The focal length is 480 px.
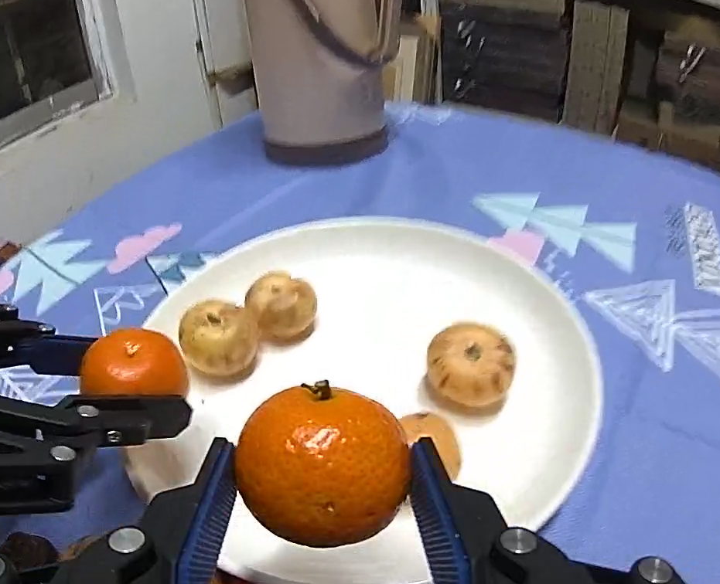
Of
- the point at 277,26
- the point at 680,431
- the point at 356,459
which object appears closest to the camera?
the point at 356,459

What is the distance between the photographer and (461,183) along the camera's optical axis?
1.560 feet

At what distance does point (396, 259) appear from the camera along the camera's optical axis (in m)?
0.333

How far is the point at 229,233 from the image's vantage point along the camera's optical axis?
1.384 ft

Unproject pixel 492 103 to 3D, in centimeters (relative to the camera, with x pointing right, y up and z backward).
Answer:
(41.5, 59.0, -135.8)

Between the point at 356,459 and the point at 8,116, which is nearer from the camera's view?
the point at 356,459

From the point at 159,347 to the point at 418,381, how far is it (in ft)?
0.463

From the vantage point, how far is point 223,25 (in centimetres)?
143.6

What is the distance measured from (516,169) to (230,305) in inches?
14.70

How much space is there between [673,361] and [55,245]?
0.561 metres

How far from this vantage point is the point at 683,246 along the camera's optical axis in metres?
0.373

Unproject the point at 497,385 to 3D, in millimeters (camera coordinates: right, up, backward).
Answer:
(68, -45, -222)

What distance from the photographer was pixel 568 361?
0.238 metres

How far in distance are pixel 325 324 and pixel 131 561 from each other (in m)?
0.241

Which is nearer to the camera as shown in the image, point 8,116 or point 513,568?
point 513,568

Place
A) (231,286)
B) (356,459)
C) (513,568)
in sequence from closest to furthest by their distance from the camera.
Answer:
(513,568) < (356,459) < (231,286)

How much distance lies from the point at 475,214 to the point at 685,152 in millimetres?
1064

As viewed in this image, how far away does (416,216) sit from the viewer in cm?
42.3

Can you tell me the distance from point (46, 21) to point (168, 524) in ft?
5.212

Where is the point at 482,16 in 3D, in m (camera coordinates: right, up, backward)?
(0.374, 0.817, -1.203)

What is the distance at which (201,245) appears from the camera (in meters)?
0.408

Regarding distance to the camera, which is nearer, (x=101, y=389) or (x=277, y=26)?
(x=101, y=389)

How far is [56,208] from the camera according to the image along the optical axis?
1160mm
